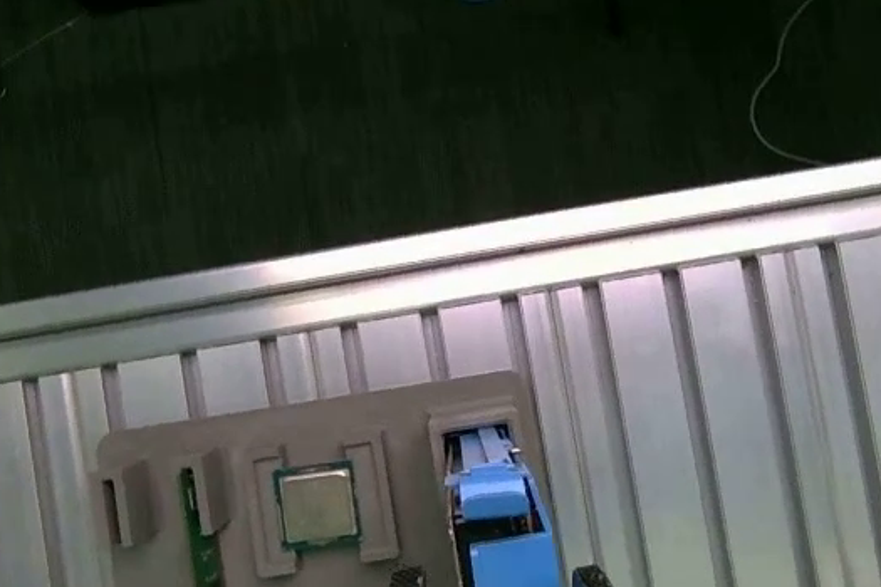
To grasp the processor chip at (x=317, y=507), the gripper must open about 3.3 centimetres.
The distance between the camera and the processor chip at (x=317, y=507) comes out to 29.8 centimetres.
